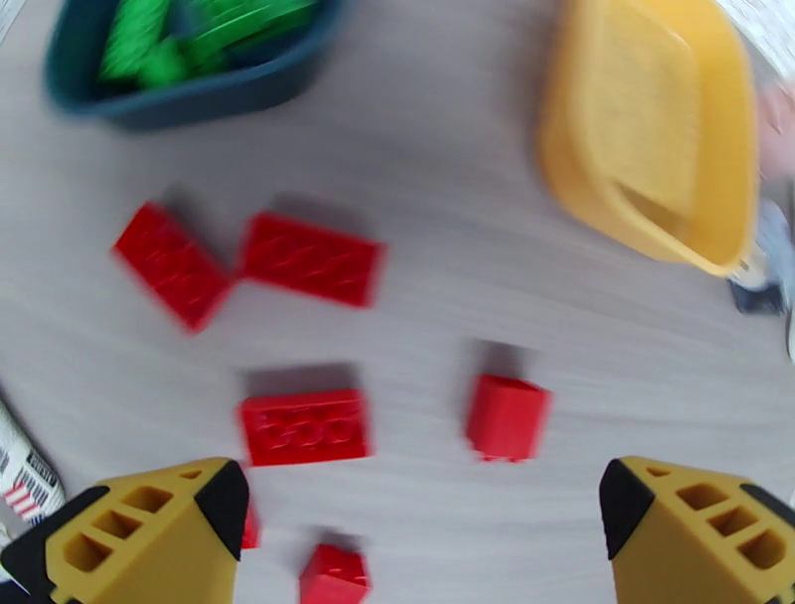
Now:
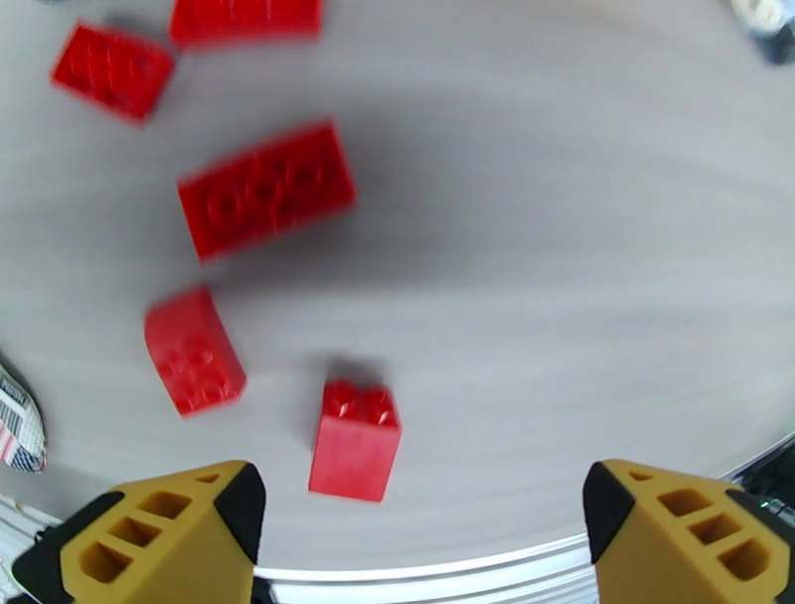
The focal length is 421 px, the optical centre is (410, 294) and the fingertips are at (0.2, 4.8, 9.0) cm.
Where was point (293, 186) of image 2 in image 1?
[330, 431]
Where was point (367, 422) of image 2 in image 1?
[345, 577]
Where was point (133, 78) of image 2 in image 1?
[190, 283]
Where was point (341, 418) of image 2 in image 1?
[326, 570]
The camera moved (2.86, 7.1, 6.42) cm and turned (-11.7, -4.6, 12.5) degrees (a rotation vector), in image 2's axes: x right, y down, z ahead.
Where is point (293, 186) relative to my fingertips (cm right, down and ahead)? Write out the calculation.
Same point in image 1: (330, 431)
Lens distortion: too large to triangulate
Depth ≈ 14.1 cm
Right of the camera ≈ -4.1 cm
Down from the camera ≈ -3.8 cm
From the fingertips = (right, down, depth) - fingertips = (-4.1, -3.8, 14.1) - (0.2, 4.8, 9.0) = (-4.3, -8.6, 5.1) cm
If I closed now, would that point be between the fingertips? no
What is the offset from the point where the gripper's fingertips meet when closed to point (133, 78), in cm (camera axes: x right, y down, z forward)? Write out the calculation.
Same point in image 1: (190, 283)
Lens distortion: too large to triangulate
Depth ≈ 12.0 cm
Right of the camera ≈ -11.2 cm
Down from the camera ≈ -8.7 cm
From the fingertips = (right, down, depth) - fingertips = (-11.2, -8.7, 12.0) - (0.2, 4.8, 9.0) = (-11.4, -13.5, 3.0) cm
If I closed now, would that point be between the fingertips? no
